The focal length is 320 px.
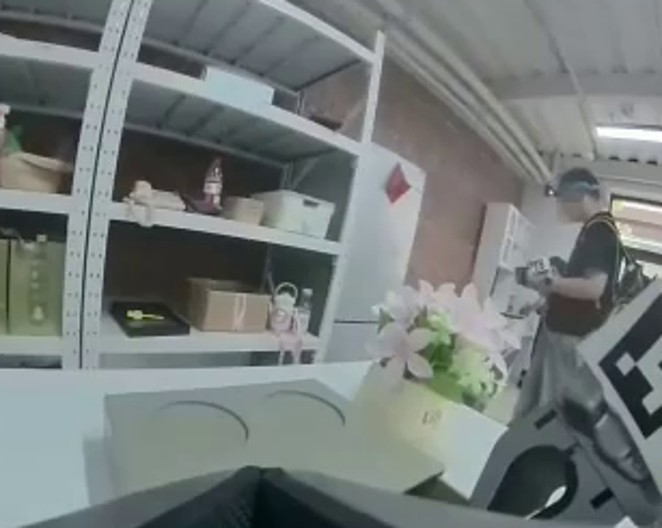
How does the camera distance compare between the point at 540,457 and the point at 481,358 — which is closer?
the point at 540,457

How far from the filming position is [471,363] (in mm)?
334

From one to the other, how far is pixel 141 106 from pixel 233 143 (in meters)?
0.524

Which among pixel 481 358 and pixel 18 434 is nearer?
pixel 18 434

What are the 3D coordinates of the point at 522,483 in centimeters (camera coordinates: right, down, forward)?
(13.9, 14.1, 18.6)

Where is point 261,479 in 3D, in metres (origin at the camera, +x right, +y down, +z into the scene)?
(-0.020, 0.072, 0.092)

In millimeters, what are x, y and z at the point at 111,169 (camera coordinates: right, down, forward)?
(-604, -293, 783)

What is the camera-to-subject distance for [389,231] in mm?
1684

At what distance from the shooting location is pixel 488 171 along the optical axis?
362.0 cm

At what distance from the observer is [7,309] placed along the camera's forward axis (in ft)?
2.073

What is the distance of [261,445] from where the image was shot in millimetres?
219

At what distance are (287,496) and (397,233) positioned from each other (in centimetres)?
170.2

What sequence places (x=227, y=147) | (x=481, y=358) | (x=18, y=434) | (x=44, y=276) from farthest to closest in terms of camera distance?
(x=227, y=147) → (x=44, y=276) → (x=481, y=358) → (x=18, y=434)

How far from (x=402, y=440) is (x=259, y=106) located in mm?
1097

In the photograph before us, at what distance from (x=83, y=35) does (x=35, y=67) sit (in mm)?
695

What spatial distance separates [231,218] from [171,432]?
1.003 meters

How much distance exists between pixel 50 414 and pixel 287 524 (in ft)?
0.983

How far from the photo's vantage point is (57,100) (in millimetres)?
931

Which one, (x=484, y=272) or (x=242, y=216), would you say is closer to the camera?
(x=242, y=216)

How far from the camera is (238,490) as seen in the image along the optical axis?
0.083 m

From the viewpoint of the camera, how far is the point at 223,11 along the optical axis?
3.584 feet

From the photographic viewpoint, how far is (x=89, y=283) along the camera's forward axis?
773 mm

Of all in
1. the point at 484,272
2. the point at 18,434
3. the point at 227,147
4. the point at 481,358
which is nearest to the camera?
the point at 18,434
